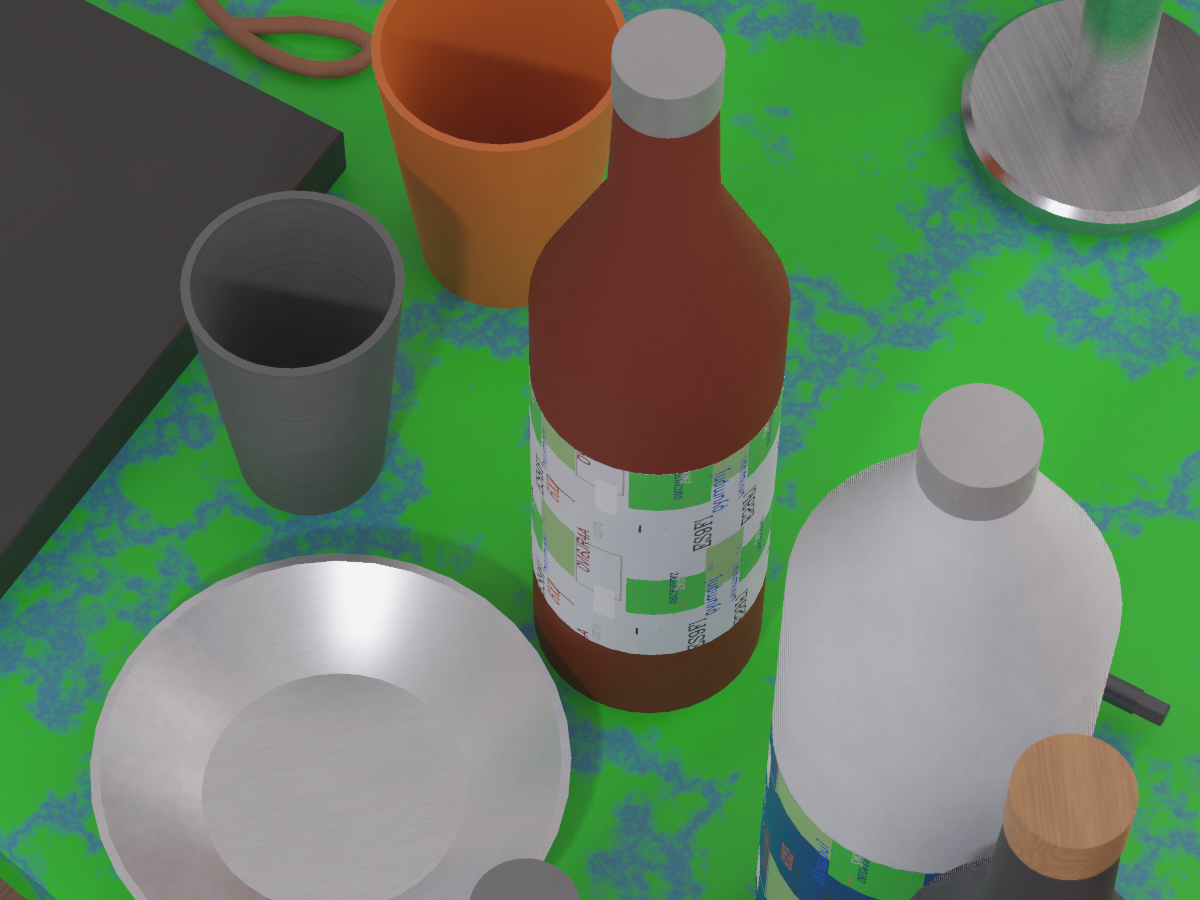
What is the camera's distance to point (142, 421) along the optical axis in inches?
50.24

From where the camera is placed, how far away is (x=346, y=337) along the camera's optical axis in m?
1.251

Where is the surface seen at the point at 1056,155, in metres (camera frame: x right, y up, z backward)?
(0.161, 0.104, -1.322)

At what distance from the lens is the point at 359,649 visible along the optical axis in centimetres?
122.3

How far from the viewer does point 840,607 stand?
95.5cm

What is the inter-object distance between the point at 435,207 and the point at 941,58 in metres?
0.219

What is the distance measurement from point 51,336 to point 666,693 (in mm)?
245

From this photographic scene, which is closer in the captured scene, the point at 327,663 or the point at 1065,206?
the point at 327,663

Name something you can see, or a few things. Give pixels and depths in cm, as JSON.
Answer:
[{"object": "bottle", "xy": [929, 655], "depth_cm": 94.3}]

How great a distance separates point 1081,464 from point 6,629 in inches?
14.39

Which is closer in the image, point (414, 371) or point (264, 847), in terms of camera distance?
point (264, 847)

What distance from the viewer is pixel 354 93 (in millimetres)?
1352

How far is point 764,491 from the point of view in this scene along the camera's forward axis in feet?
3.737

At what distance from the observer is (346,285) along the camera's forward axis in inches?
48.39

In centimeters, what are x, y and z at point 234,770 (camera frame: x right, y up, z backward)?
(-11.8, -10.3, -120.4)

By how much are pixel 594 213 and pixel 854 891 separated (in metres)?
0.203

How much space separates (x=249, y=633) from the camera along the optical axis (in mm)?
1219

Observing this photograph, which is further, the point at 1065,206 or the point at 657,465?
the point at 1065,206
